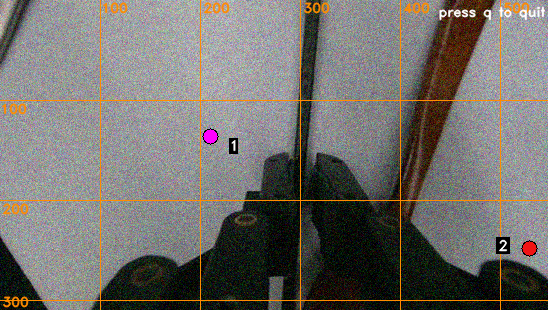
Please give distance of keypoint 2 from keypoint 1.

13.4 cm.

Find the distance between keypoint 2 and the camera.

11.2 cm.

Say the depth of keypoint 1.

10.7 cm.

